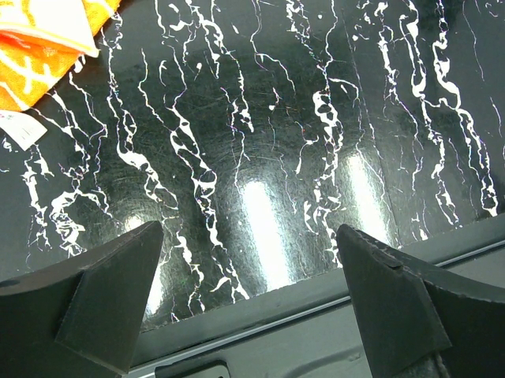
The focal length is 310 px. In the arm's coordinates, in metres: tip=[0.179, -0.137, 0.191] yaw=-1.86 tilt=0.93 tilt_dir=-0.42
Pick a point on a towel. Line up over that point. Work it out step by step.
Towel: pixel (44, 33)
Spot straight below the gripper: (221, 219)
Error right in the image ≈ -0.160 m
Error up in the image ≈ 0.163 m
Image right, in the arm's axes = (cos(yaw), sin(yaw)) = (cos(-1.86), sin(-1.86)) = (-0.285, -0.958)
Image up, in the arm's axes = (-sin(yaw), cos(yaw)) = (0.958, -0.285)
Move = error right × image right + error up × image up = -0.160 × (-0.285, -0.958) + 0.163 × (0.958, -0.285) = (0.202, 0.107) m
Target = tip + move = (0.179, -0.137) + (0.202, 0.107) = (0.381, -0.030) m
Length of the move = √(0.202² + 0.107²) = 0.229 m
Lined up already (within 0.02 m)? 0.229 ≥ 0.02, so no
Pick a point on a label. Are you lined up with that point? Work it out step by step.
Label: pixel (20, 126)
Spot straight below the gripper: (221, 219)
Error right in the image ≈ -0.199 m
Error up in the image ≈ 0.090 m
Image right, in the arm's axes = (cos(yaw), sin(yaw)) = (cos(-1.86), sin(-1.86)) = (-0.285, -0.958)
Image up, in the arm's axes = (-sin(yaw), cos(yaw)) = (0.958, -0.285)
Move = error right × image right + error up × image up = -0.199 × (-0.285, -0.958) + 0.090 × (0.958, -0.285) = (0.143, 0.165) m
Target = tip + move = (0.179, -0.137) + (0.143, 0.165) = (0.322, 0.028) m
Length of the move = √(0.143² + 0.165²) = 0.218 m
Lined up (within 0.02 m)? 0.218 ≥ 0.02, so no
